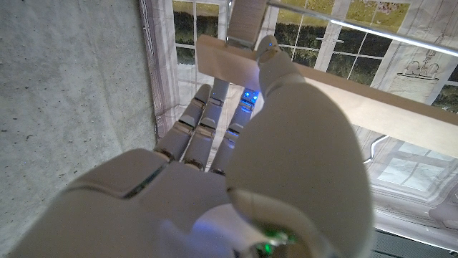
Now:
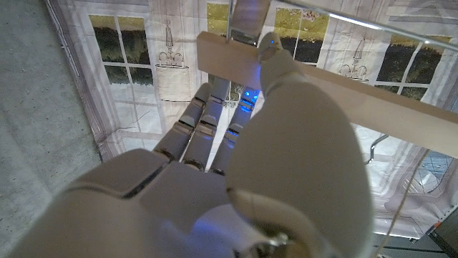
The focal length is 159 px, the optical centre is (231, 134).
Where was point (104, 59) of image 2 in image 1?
[176, 41]
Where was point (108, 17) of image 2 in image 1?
[188, 3]
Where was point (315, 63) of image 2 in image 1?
[382, 57]
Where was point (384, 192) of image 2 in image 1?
[432, 198]
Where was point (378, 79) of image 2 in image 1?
[450, 78]
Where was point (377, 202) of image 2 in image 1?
[421, 208]
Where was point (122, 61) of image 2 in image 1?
[193, 43]
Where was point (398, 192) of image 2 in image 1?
[449, 201]
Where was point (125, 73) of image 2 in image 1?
[193, 55]
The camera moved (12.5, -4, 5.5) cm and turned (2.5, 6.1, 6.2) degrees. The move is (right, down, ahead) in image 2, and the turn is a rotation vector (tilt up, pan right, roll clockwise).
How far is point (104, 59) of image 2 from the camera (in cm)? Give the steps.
In image 1: (176, 41)
Lens distortion: small, but non-square pixels can throw off triangulation
Depth by eye ≈ 53.2 cm
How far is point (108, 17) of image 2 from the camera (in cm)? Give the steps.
In image 1: (188, 3)
Lens distortion: small, but non-square pixels can throw off triangulation
Depth by eye ≈ 47.6 cm
